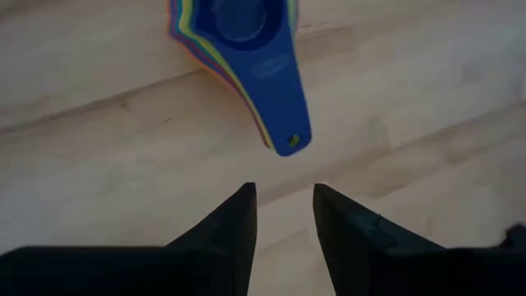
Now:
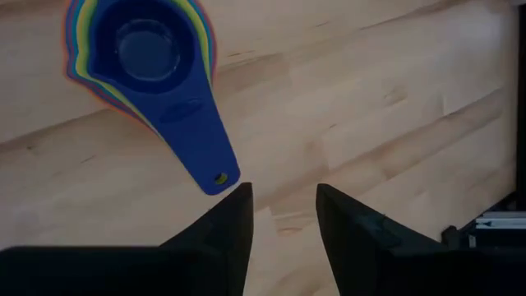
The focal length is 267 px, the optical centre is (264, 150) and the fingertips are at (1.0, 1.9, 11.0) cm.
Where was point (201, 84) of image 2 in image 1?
[286, 43]
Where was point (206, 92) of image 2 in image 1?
[290, 51]
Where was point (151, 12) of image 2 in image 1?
out of view
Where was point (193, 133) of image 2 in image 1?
[274, 91]
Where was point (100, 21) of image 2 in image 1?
out of view
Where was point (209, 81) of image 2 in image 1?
[292, 41]
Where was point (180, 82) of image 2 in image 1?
[267, 41]
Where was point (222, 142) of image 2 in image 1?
[299, 103]
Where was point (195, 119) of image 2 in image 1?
[277, 78]
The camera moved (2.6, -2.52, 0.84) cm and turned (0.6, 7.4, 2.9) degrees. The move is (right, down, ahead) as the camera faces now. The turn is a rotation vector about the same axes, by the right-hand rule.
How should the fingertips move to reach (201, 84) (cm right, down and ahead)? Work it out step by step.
In image 1: (286, 43)
Lens distortion: small
With the camera's turn undone = (286, 43) rotated by (-0.6, -7.4, -2.9) degrees = (246, 46)
Parallax in x = 246 - 201 = 45 px
Pixels from centre = 246 - 264 = -18 px
Depth = (focal length * move right - pixels from centre * move ahead) / parallax = (267 * 2.6 - (-18) * 0.84) / 45 = (694.2 - (-15.12)) / 45 = 709.32 / 45 = 15.8 cm
Right of the camera = (x - centre x) * depth / focal length = (201 - 264) * 15.8 / 267 = -3.7 cm
Down from the camera = (y - centre y) * depth / focal length = (84 - 150) * 15.8 / 267 = -3.9 cm
Offset = (right, down, depth) - fingertips = (-3.7, -3.9, 15.8) - (1.0, 1.9, 11.0) = (-4.7, -5.8, 4.8) cm
Would closing now pinch that exact spot? no
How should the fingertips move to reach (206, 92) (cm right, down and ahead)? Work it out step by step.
In image 1: (290, 51)
Lens distortion: small
With the camera's turn undone = (290, 51) rotated by (-0.6, -7.4, -2.9) degrees = (250, 54)
Parallax in x = 250 - 206 = 44 px
Pixels from centre = 250 - 264 = -14 px
Depth = (focal length * move right - pixels from centre * move ahead) / parallax = (267 * 2.6 - (-14) * 0.84) / 44 = (694.2 - (-11.76)) / 44 = 705.96 / 44 = 16.0 cm
Right of the camera = (x - centre x) * depth / focal length = (206 - 264) * 16.0 / 267 = -3.5 cm
Down from the camera = (y - centre y) * depth / focal length = (92 - 150) * 16.0 / 267 = -3.5 cm
Offset = (right, down, depth) - fingertips = (-3.5, -3.5, 16.0) - (1.0, 1.9, 11.0) = (-4.5, -5.4, 5.0) cm
Would closing now pinch that exact spot? no
